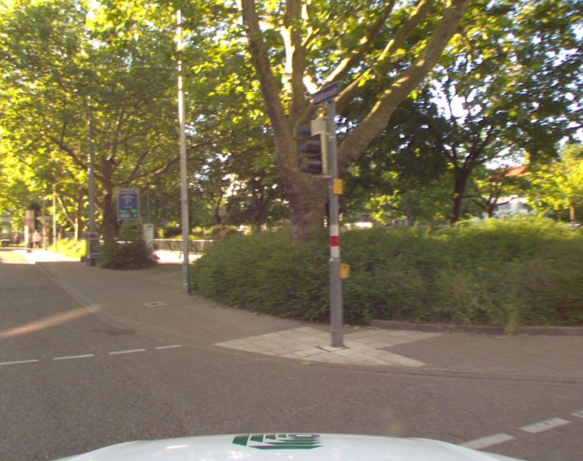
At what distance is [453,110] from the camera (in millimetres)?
21637

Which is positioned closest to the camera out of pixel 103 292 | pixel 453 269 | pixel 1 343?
pixel 1 343

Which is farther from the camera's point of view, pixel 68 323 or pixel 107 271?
pixel 107 271

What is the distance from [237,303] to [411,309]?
3983 millimetres

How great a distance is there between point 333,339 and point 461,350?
1661mm

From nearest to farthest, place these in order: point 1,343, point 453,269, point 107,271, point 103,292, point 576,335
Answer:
point 576,335 → point 1,343 → point 453,269 → point 103,292 → point 107,271

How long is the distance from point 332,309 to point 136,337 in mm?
3219

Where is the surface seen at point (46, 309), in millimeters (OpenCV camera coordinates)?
(-5447, 1727, 11599)

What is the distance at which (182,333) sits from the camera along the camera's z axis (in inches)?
340

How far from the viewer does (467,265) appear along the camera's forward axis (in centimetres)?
977

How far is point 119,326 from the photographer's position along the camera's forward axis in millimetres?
9609

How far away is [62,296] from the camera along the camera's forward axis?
1404cm

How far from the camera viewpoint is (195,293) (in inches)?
525

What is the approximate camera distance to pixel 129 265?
22697 mm

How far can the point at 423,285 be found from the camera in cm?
851

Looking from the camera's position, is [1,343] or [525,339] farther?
[1,343]

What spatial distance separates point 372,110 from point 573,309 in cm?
475

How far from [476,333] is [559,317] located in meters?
1.24

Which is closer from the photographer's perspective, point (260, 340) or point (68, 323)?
point (260, 340)

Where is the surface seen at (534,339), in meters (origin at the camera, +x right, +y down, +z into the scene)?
(3.23, 1.45, 7.29)

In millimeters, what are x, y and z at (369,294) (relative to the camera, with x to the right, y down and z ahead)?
(1229, 1006, 8621)

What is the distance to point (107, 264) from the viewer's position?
2265 cm

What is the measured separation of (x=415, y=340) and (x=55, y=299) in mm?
9927
